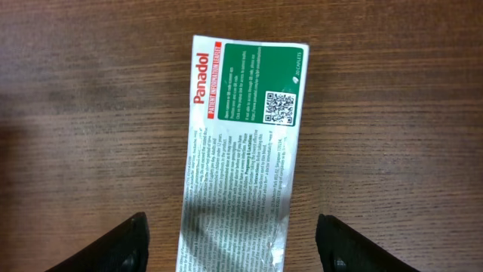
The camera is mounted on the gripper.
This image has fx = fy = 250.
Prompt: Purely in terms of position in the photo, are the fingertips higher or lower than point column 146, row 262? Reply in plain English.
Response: In the photo, the fingertips appear higher than point column 146, row 262.

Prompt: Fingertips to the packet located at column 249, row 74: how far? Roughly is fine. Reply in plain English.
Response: The distance from the fingertips to the packet located at column 249, row 74 is 6 cm.

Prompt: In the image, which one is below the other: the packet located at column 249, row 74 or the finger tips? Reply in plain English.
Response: In the image, the finger tips are below the packet located at column 249, row 74.

